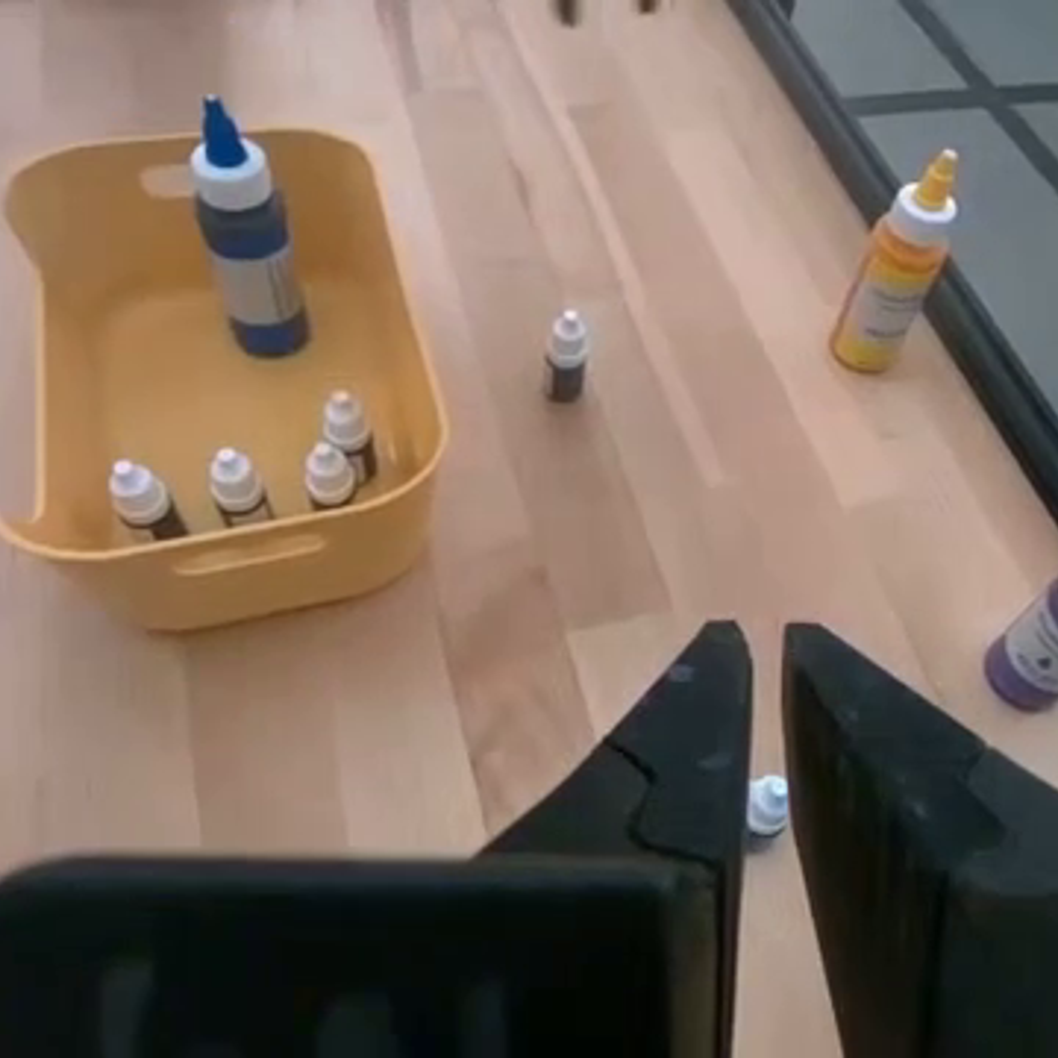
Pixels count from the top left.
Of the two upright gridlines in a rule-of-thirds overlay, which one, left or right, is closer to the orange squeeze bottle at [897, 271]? right
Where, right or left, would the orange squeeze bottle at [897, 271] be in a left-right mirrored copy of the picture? left
